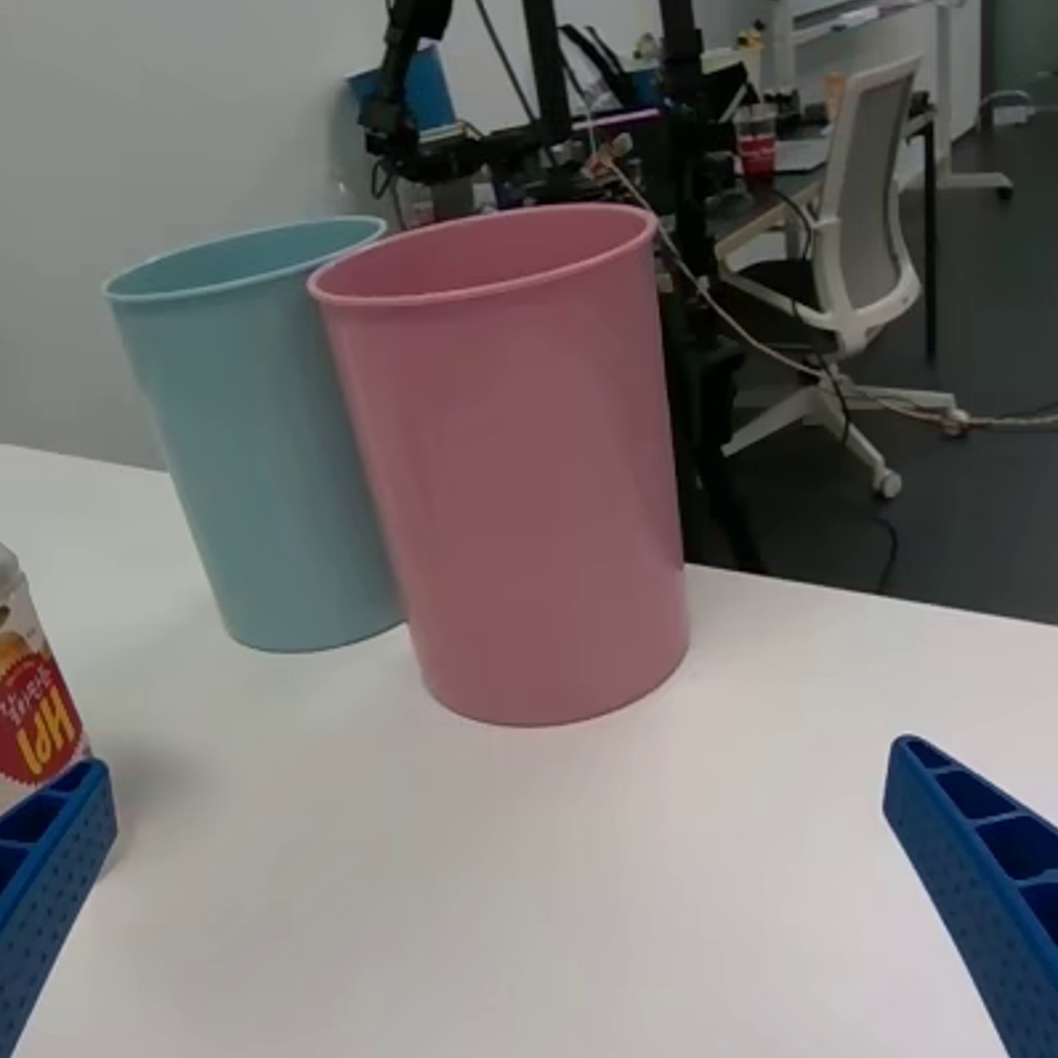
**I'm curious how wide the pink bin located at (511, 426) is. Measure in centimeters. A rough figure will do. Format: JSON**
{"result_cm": 14}

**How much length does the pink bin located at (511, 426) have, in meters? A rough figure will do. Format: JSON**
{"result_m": 0.26}

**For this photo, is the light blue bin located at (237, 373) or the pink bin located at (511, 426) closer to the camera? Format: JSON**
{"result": "pink bin"}

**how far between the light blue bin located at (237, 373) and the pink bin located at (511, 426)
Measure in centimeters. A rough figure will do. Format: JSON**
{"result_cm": 18}

